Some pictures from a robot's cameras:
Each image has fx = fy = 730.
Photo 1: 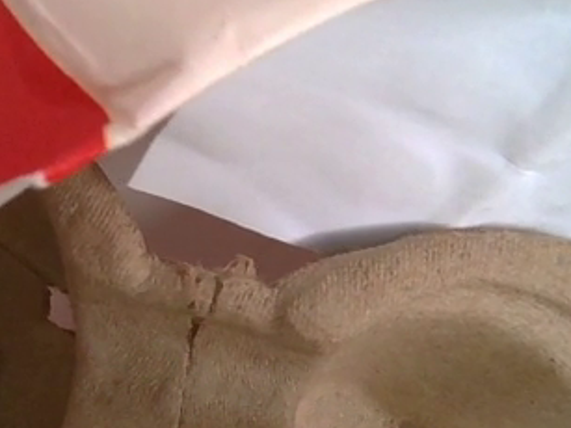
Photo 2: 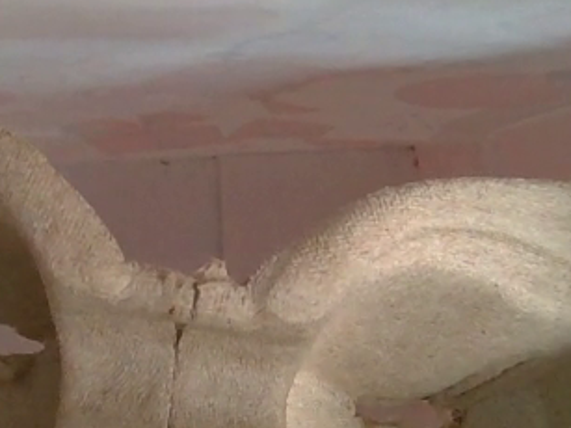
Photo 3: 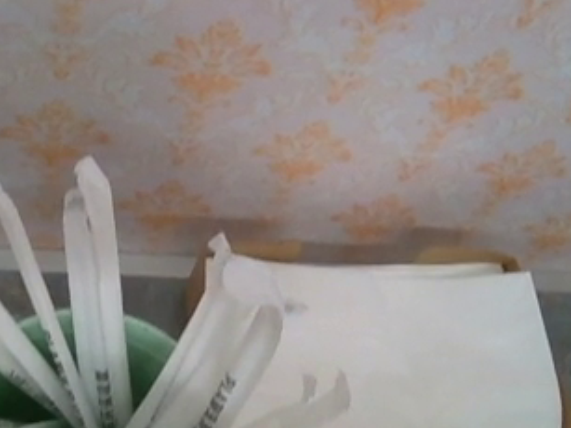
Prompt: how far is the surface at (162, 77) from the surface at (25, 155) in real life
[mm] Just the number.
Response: 95

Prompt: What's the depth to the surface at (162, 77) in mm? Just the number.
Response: 362

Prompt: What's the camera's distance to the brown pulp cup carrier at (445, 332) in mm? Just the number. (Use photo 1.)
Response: 96

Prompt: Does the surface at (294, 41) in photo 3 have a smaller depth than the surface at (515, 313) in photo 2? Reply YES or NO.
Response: NO.

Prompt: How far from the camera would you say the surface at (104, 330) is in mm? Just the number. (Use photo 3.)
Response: 262

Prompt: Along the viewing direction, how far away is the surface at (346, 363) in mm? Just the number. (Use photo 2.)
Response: 112

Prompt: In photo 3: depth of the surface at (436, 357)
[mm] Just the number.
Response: 448

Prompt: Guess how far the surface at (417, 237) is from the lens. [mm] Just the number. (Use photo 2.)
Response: 88

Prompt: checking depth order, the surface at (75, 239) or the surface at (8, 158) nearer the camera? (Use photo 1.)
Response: surface at (8, 158)

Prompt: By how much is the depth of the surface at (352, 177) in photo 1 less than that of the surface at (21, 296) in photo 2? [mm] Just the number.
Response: 25

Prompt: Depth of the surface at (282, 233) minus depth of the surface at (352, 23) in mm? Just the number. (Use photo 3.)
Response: 146

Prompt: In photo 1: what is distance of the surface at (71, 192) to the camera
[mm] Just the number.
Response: 78

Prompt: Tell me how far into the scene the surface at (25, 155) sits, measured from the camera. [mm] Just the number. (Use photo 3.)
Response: 391

